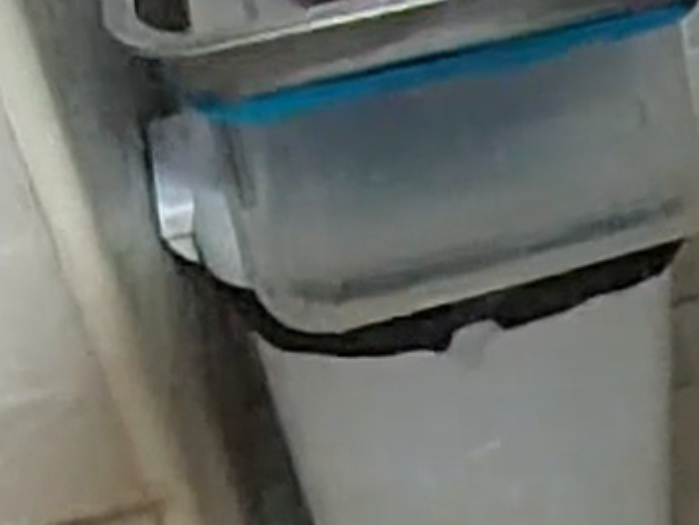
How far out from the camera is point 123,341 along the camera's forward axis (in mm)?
620

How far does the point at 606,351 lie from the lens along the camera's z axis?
2.680 feet

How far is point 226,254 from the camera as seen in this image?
2.476ft

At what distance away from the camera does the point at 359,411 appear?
80.7 centimetres

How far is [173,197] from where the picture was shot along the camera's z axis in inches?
30.21

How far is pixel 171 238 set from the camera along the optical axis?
77.9 centimetres

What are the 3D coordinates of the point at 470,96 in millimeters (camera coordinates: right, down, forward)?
(56, -77, 709)

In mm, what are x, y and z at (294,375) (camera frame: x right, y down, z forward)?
(-27, 56, 787)

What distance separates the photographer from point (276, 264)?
2.295 ft

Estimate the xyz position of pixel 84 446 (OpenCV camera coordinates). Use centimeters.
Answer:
(-10.6, 7.4, 64.5)

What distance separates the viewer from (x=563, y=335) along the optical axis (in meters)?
0.801

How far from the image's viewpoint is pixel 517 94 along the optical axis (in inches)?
28.19
